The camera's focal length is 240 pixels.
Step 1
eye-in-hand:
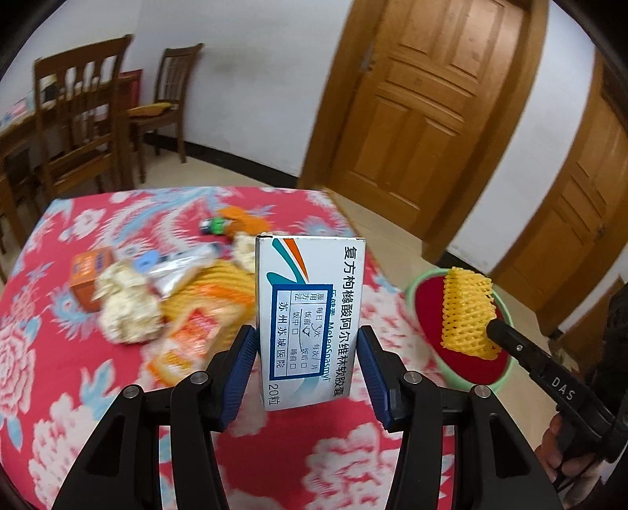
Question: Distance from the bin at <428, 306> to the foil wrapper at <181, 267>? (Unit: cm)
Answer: 40.2

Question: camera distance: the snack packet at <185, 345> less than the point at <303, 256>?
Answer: No.

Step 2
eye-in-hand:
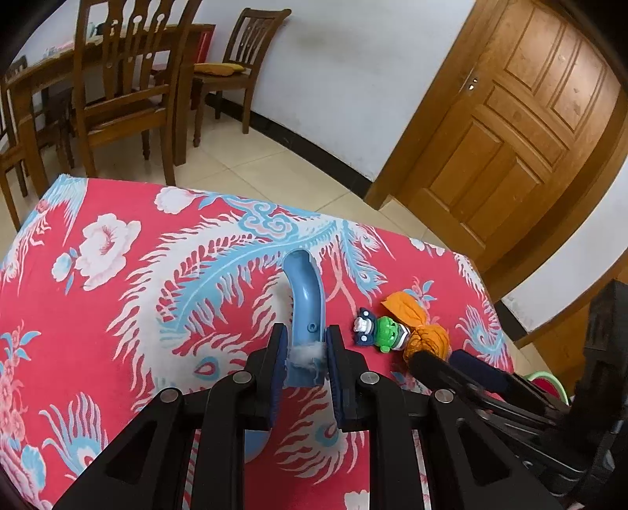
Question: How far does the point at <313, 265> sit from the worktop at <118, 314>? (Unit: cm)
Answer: 13.2

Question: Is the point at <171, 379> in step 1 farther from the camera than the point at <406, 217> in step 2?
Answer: No.

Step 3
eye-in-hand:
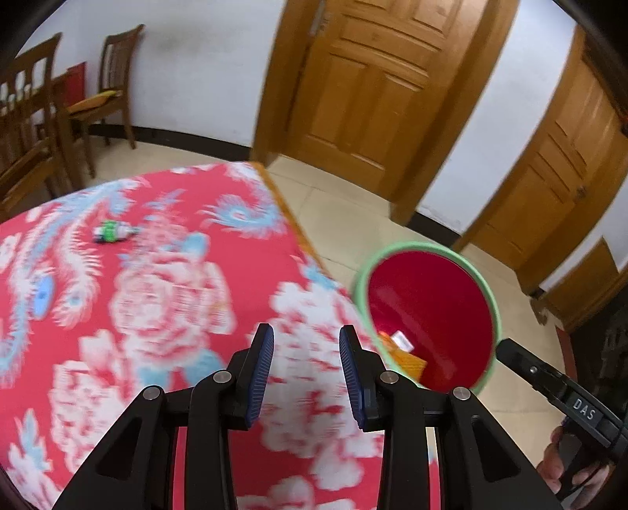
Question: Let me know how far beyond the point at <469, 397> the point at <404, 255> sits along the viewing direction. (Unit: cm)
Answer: 29.9

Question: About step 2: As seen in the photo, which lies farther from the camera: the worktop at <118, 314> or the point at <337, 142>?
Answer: point at <337, 142>

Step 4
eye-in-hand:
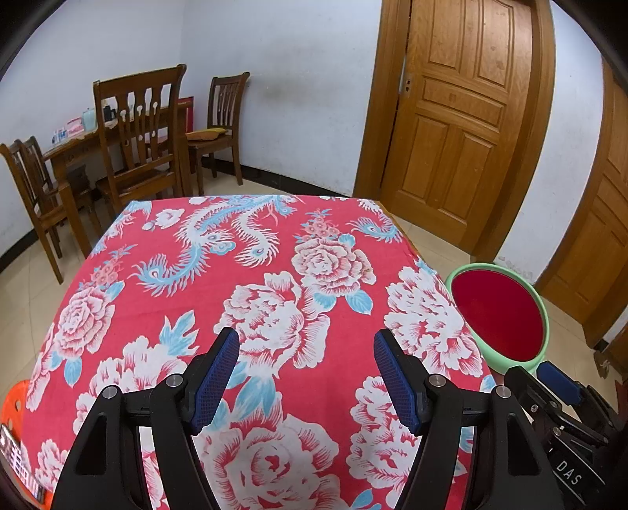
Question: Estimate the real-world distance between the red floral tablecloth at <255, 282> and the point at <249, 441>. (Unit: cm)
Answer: 18.6

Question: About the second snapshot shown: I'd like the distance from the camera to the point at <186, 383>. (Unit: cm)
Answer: 11.5

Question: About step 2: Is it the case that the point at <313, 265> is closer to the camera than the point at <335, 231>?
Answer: Yes.

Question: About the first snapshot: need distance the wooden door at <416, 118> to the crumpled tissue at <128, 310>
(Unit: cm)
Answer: 154.4

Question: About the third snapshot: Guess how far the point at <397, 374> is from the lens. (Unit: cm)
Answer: 7.9

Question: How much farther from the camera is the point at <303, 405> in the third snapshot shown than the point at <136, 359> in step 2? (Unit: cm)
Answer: 5.2

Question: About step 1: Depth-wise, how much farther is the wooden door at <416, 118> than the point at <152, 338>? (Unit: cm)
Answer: 95.1

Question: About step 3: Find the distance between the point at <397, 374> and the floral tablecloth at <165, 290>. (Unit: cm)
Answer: 19.5

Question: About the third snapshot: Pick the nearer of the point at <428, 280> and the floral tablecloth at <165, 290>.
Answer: floral tablecloth at <165, 290>

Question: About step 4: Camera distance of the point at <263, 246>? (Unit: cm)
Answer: 34.9

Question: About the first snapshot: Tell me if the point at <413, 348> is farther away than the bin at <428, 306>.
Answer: No.

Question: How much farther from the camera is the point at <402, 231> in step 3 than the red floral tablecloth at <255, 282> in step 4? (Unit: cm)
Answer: 102.9

